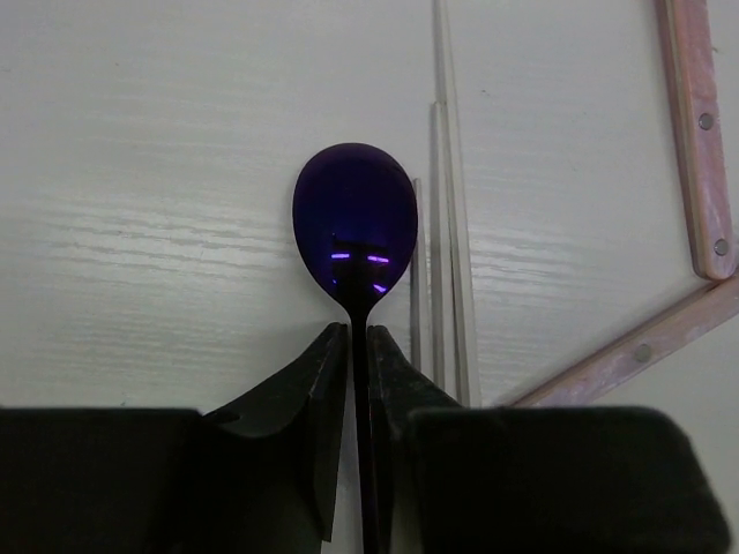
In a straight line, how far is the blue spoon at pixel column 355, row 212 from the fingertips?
4.0 centimeters
